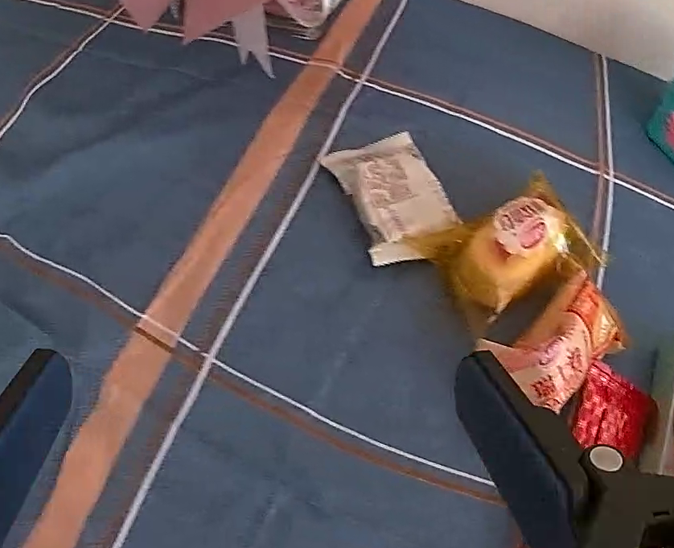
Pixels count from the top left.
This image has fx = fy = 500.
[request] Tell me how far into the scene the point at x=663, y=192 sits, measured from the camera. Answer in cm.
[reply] 32.2 cm
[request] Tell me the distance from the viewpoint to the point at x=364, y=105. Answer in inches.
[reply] 12.9 in
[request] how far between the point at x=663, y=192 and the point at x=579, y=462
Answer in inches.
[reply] 13.3 in
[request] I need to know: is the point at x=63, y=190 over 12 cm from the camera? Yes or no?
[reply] Yes
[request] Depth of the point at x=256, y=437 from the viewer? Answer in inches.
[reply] 9.1 in
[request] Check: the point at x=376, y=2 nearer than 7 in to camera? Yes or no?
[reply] No
